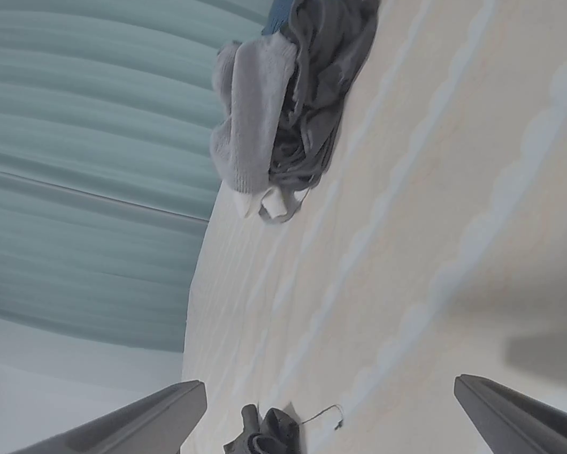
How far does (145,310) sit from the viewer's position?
86.46 inches

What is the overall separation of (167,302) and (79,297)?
29.80 inches

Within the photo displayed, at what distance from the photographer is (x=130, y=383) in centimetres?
217.7

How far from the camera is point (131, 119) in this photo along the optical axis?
139.8 cm

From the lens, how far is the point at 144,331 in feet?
7.66

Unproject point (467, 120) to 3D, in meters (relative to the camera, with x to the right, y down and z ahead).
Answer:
(0.100, -0.061, 0.129)

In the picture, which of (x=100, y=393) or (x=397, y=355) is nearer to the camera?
(x=397, y=355)

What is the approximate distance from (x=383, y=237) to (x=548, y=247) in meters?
0.10

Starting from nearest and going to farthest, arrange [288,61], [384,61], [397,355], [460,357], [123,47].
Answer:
1. [460,357]
2. [397,355]
3. [384,61]
4. [288,61]
5. [123,47]

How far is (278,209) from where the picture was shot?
32.2cm

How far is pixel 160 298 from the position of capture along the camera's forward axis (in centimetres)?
215.2

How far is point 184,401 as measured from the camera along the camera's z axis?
0.08m

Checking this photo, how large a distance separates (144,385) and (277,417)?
2.68 metres

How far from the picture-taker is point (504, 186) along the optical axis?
0.336 ft

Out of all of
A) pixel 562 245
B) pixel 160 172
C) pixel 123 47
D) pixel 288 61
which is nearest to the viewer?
pixel 562 245

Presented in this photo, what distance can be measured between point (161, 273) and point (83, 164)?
37.02 inches

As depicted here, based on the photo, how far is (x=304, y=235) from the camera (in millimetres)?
291

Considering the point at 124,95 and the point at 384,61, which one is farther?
the point at 124,95

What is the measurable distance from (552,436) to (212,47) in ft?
5.28

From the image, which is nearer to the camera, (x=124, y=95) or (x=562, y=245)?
(x=562, y=245)

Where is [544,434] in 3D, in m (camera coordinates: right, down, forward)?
(0.057, 0.046, 0.035)

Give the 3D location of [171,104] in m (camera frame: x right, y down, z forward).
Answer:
(-0.606, -0.651, 1.394)
